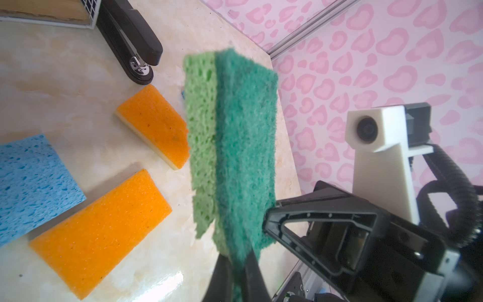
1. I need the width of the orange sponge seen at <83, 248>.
67 mm wide.
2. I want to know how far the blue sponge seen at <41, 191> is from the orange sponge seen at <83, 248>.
Best guess: 66 mm.
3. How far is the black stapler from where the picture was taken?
The depth is 235 mm.
